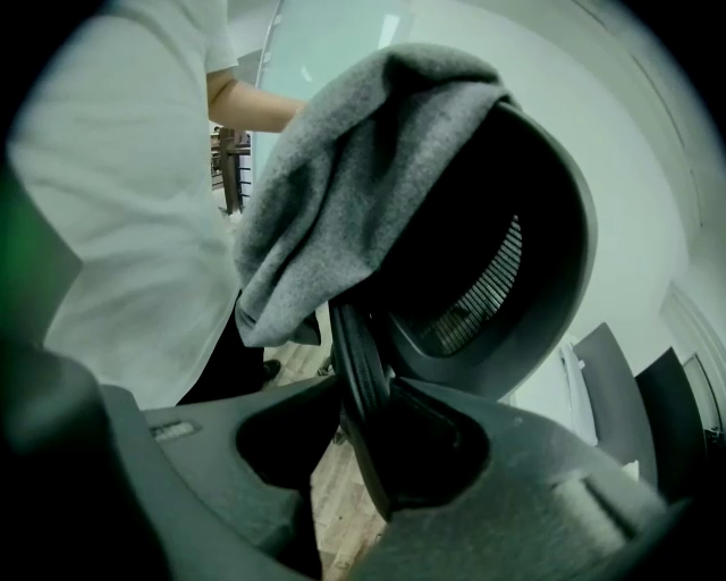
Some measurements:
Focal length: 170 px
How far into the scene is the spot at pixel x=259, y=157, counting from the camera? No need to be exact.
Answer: That's 46in.
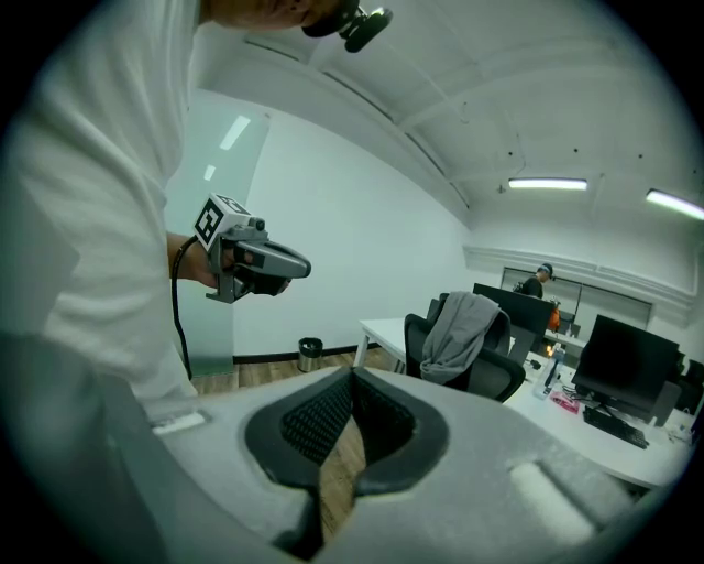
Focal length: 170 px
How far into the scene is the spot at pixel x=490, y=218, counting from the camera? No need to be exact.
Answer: That's 138in.
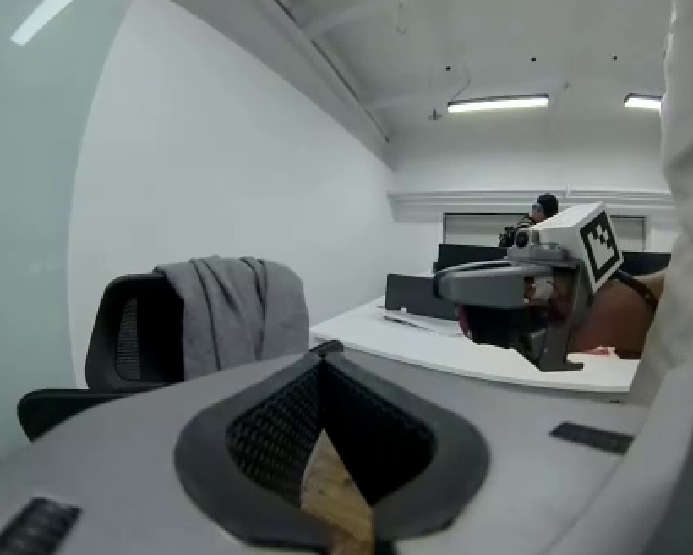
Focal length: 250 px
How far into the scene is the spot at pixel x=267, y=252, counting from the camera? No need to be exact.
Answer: That's 80in.
